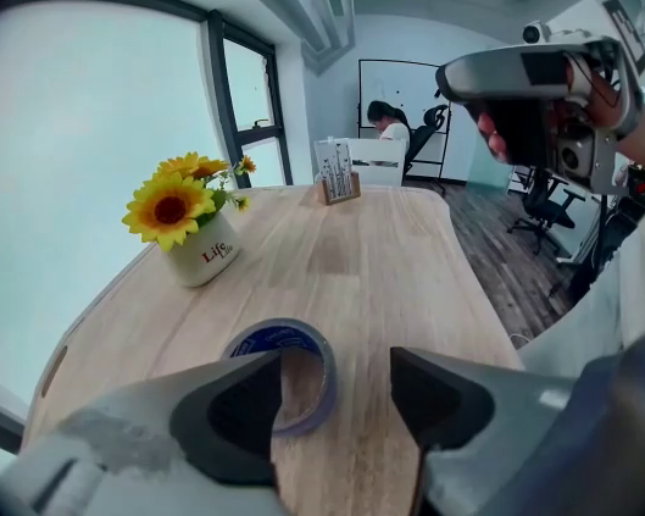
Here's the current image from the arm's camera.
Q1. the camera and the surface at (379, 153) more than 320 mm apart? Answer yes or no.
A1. Yes.

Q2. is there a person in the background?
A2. Yes, someone with dark hair is at the far side of the room.

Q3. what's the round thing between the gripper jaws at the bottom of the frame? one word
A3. Tape

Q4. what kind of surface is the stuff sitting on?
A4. It's a light wood-grain tabletop.

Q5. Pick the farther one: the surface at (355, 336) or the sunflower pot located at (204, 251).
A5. The sunflower pot located at (204, 251).

